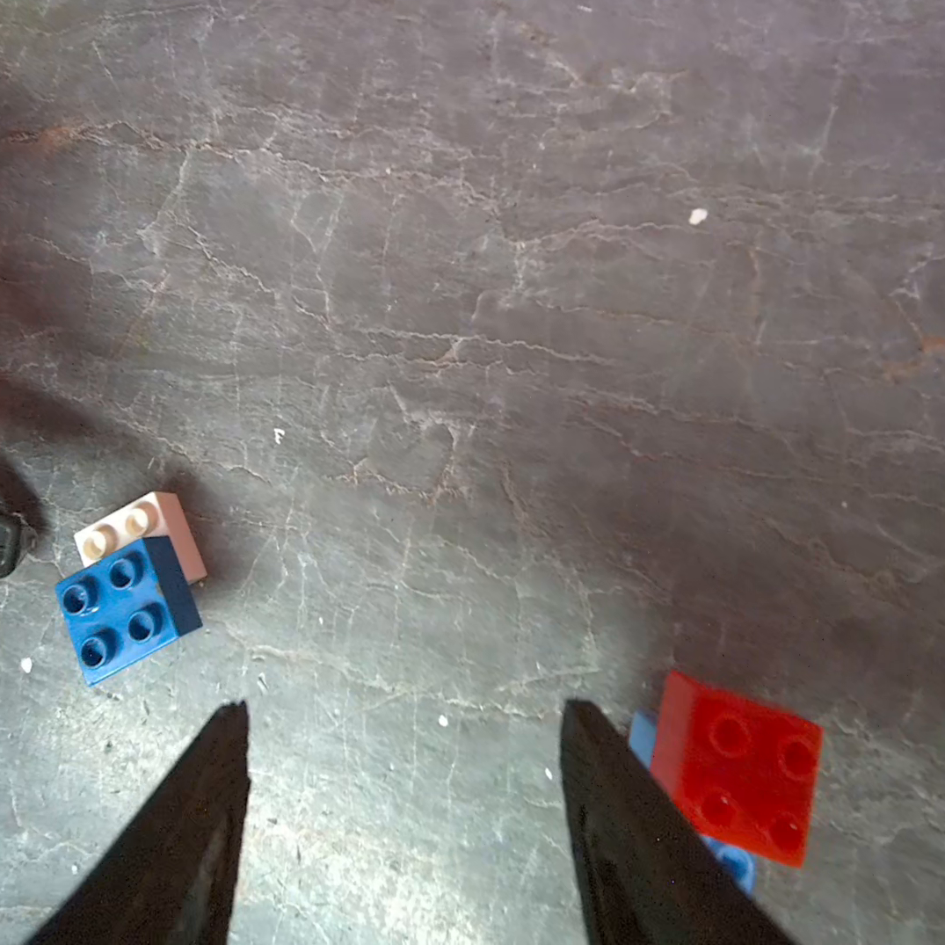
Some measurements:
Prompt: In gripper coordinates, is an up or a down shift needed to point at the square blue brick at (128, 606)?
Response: It's down in the gripper's frame.

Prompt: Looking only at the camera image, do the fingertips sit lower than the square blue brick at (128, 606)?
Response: Yes.

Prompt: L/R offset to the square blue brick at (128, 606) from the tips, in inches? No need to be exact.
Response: It's 3 inches to the left.

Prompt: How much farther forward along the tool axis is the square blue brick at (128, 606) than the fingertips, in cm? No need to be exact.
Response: 8 centimetres forward.

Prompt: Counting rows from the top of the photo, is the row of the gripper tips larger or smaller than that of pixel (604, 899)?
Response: The row number is smaller for the gripper tips.

